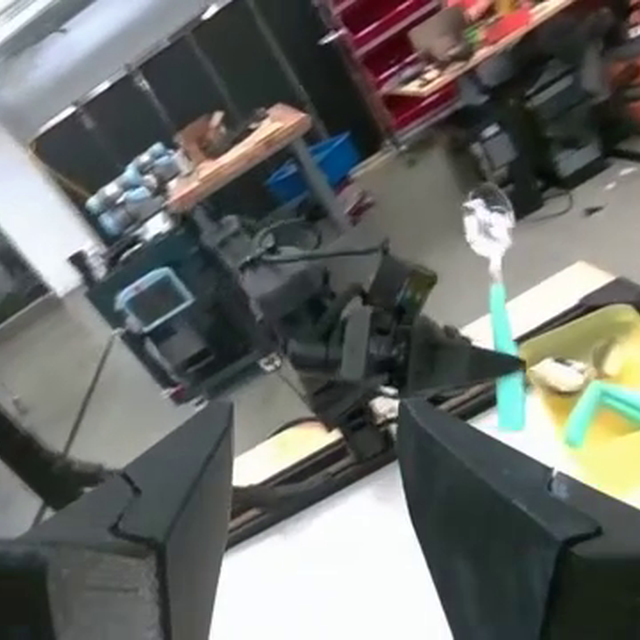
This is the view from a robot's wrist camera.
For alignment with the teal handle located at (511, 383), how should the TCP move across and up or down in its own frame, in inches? 7.0 to the right / 5.4 down
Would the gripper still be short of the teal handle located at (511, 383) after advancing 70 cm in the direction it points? No.
